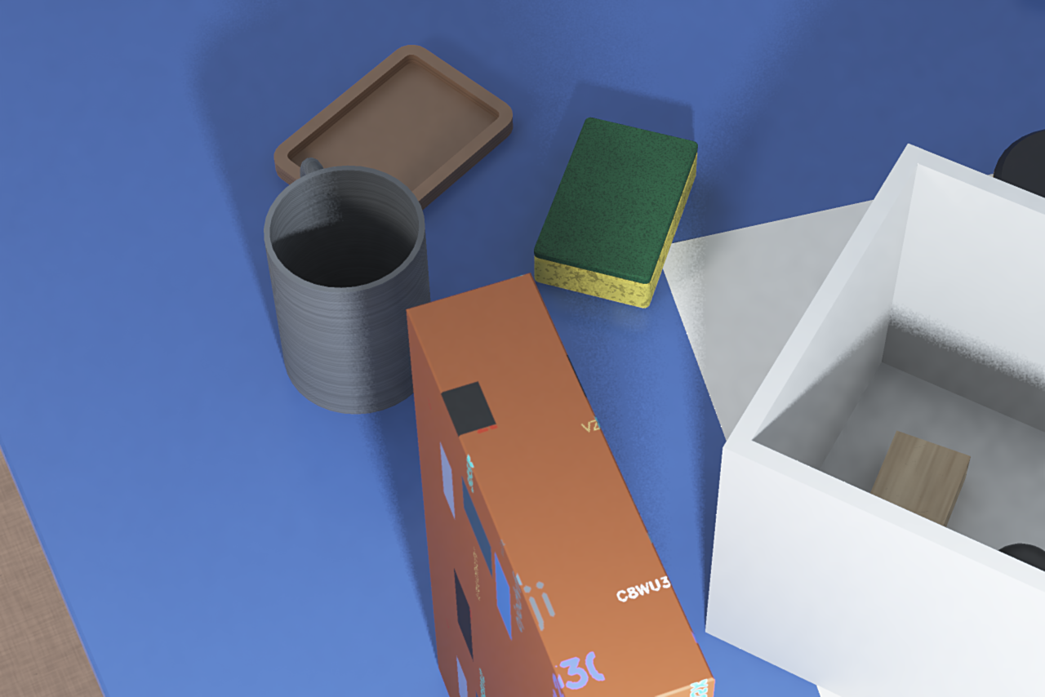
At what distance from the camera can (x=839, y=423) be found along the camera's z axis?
50.30 inches

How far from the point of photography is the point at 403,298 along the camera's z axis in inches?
48.97

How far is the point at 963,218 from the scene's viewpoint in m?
1.194

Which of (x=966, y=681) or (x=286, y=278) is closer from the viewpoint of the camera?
(x=966, y=681)

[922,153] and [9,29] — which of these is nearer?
[922,153]

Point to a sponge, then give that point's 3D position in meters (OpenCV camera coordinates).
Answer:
(615, 212), at (0.051, -0.075, 1.347)

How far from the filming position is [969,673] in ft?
3.697

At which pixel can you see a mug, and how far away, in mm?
(342, 249), 1317 mm

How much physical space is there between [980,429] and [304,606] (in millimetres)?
366

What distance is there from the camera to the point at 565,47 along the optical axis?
145.6cm

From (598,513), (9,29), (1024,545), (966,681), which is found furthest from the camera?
(9,29)

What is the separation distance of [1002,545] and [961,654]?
0.146 metres

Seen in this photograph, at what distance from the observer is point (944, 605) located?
1094 mm

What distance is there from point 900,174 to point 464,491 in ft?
1.075

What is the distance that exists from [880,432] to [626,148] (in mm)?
219

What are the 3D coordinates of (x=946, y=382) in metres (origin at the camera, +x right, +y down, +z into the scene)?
(0.225, 0.018, 1.301)

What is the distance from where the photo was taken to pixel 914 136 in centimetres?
141.3

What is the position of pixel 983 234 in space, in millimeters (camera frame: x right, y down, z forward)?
(225, -56, 1196)

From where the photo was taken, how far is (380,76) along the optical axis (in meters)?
1.431
